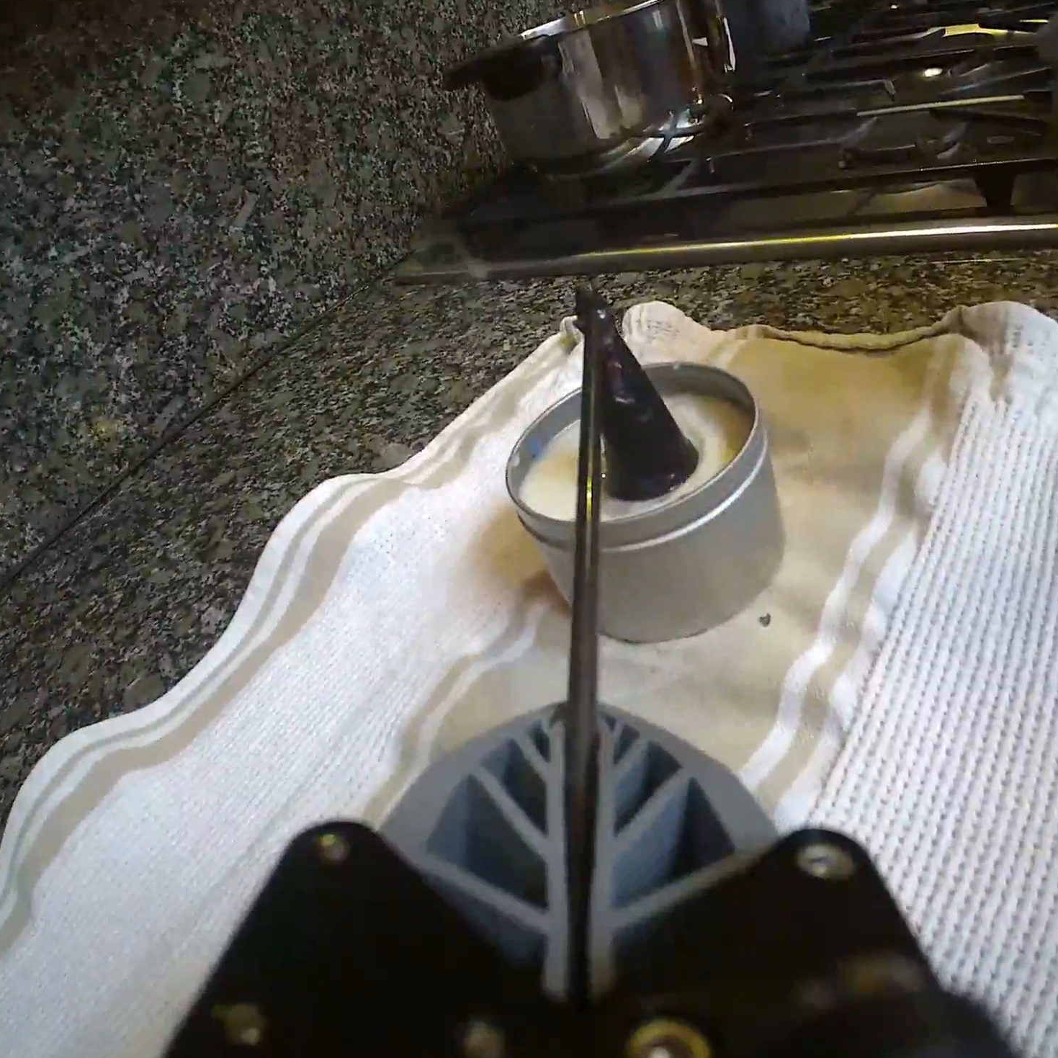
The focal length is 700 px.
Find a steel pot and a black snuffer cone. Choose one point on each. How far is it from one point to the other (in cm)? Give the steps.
Steel pot: pixel (593, 90), depth ≈ 46.9 cm
Black snuffer cone: pixel (650, 456), depth ≈ 20.3 cm
Gap across the image ≈ 28.5 cm
Depth gap = 46.9 - 20.3 = 26.6 cm
Total distance = √(gap across the image² + depth gap²) = √(28.5² + 26.6²) = 39.0 cm
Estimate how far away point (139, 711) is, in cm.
26.1
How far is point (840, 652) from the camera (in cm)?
18.9
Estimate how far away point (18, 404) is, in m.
0.406
